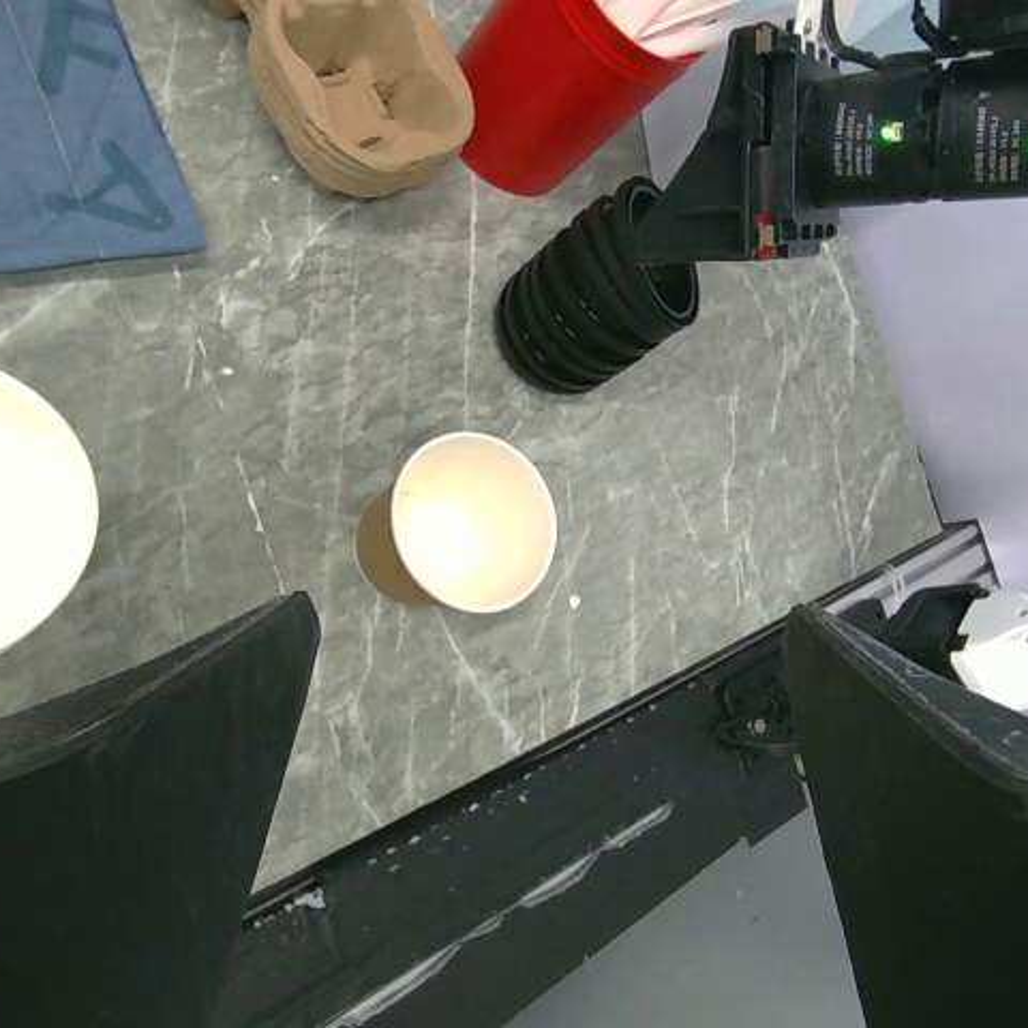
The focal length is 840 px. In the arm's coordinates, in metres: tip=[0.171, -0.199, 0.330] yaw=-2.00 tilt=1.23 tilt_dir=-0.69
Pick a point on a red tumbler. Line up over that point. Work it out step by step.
Red tumbler: pixel (555, 76)
Where the gripper would land: (179, 690)
Gap right in the picture ~ 0.131 m
Gap up in the picture ~ 0.343 m
Picture right, in the arm's axes = (cos(yaw), sin(yaw)) = (cos(-2.00), sin(-2.00)) = (-0.416, -0.909)
Picture up, in the arm's axes = (-sin(yaw), cos(yaw)) = (0.909, -0.416)
Move = gap right * picture right + gap up * picture up = 0.131 * (-0.416, -0.909) + 0.343 * (0.909, -0.416) = (0.257, -0.262) m
New position = tip + move = (0.171, -0.199) + (0.257, -0.262) = (0.428, -0.461) m
Distance to move = sqrt(0.257**2 + (-0.262)**2) = 0.367 m
Lined up before the move (within 0.02 m)? 0.367 >= 0.02, so no
